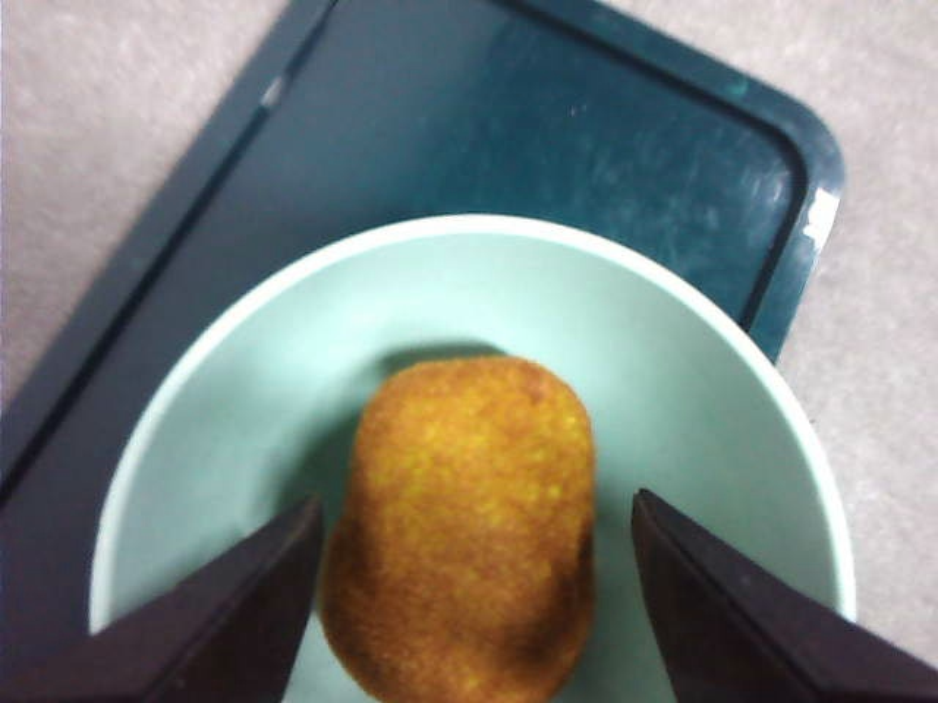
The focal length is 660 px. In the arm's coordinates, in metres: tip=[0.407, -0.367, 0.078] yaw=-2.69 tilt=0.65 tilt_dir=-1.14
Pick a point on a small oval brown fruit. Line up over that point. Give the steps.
Small oval brown fruit: pixel (460, 527)
Where the gripper would land: (485, 512)
Error right in the picture: about -0.005 m
Error up in the picture: about -0.003 m
Picture right, in the arm's axes = (cos(yaw), sin(yaw)) = (cos(-2.69), sin(-2.69)) = (-0.900, -0.436)
Picture up, in the arm's axes = (-sin(yaw), cos(yaw)) = (0.436, -0.900)
Move = error right * picture right + error up * picture up = -0.005 * (-0.900, -0.436) + (-0.003) * (0.436, -0.900) = (0.003, 0.005) m
New position = tip + move = (0.407, -0.367) + (0.003, 0.005) = (0.410, -0.362) m
Distance to move = sqrt(0.003^2 + 0.005^2) = 0.006 m
Already lined up (within 0.02 m)? 0.006 < 0.02, so yes
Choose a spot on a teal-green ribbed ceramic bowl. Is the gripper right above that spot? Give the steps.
Teal-green ribbed ceramic bowl: pixel (702, 382)
Where the gripper would land: (485, 512)
Error right in the picture: about 0.041 m
Error up in the picture: about 0.023 m
Picture right, in the arm's axes = (cos(yaw), sin(yaw)) = (cos(-2.69), sin(-2.69)) = (-0.900, -0.436)
Picture up, in the arm's axes = (-sin(yaw), cos(yaw)) = (0.436, -0.900)
Move = error right * picture right + error up * picture up = 0.041 * (-0.900, -0.436) + 0.023 * (0.436, -0.900) = (-0.027, -0.039) m
New position = tip + move = (0.407, -0.367) + (-0.027, -0.039) = (0.380, -0.406) m
Distance to move = sqrt((-0.027)^2 + (-0.039)^2) = 0.047 m
Lined up (within 0.02 m)? 0.047 >= 0.02, so no
